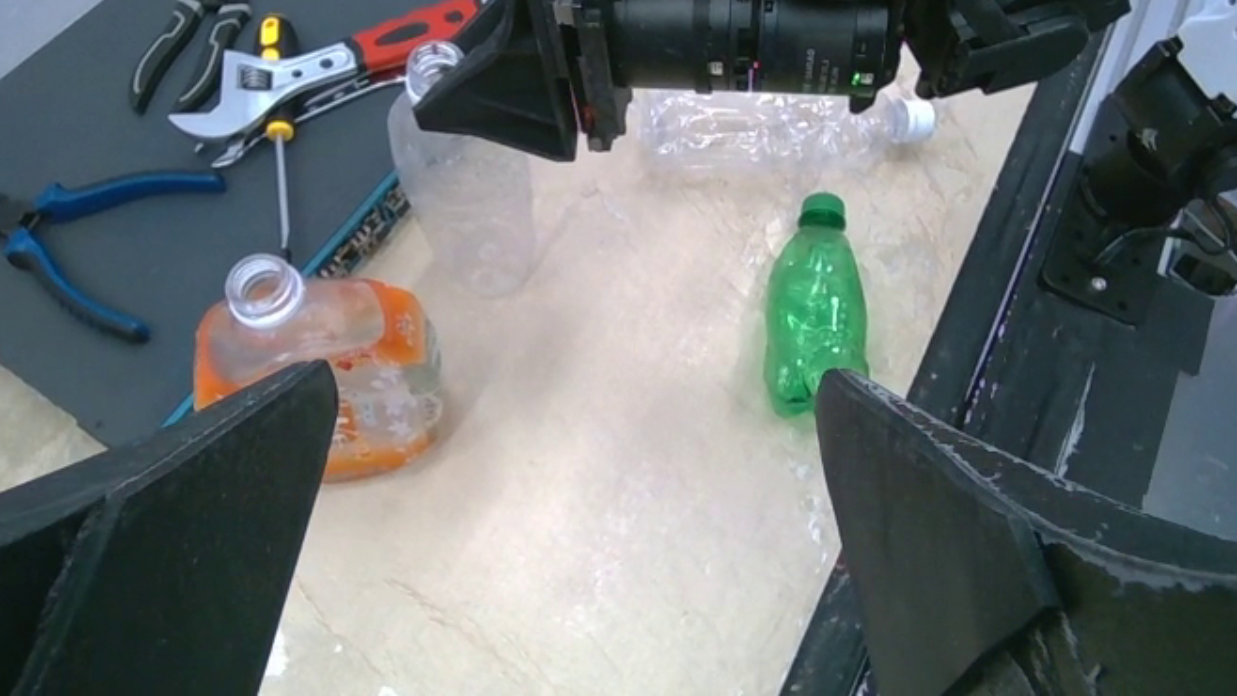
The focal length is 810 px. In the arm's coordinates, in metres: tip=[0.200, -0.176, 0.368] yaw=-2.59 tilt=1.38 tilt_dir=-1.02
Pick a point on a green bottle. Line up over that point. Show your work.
Green bottle: at (816, 315)
Where the gripper would land: (601, 621)
Gap right in the picture ≈ 0.132 m
Gap up in the picture ≈ 0.167 m
Picture right, in the arm's axes = (cos(yaw), sin(yaw)) = (cos(-2.59), sin(-2.59)) = (-0.852, -0.524)
Picture up, in the arm's axes = (-sin(yaw), cos(yaw)) = (0.524, -0.852)
Move = gap right × picture right + gap up × picture up = 0.132 × (-0.852, -0.524) + 0.167 × (0.524, -0.852) = (-0.025, -0.211) m
New position = tip + move = (0.200, -0.176) + (-0.025, -0.211) = (0.175, -0.387) m
Distance to move = √((-0.025)² + (-0.211)²) = 0.212 m
Lined up before the move (within 0.02 m)? 0.212 ≥ 0.02, so no
